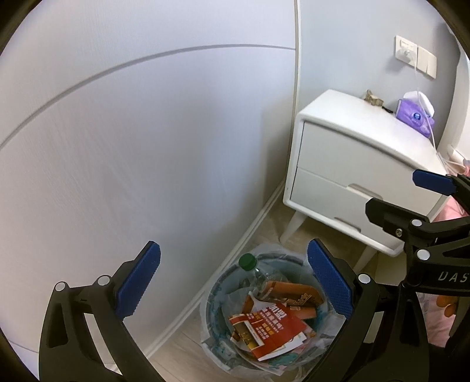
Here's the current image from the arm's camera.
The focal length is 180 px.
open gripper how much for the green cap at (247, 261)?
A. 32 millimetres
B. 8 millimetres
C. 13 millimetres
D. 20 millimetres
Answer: A. 32 millimetres
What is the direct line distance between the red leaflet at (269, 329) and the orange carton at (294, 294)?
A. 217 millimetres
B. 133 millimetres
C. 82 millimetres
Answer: C. 82 millimetres
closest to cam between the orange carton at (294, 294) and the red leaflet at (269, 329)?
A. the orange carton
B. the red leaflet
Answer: B. the red leaflet
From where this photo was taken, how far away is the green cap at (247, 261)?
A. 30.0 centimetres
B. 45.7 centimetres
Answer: A. 30.0 centimetres
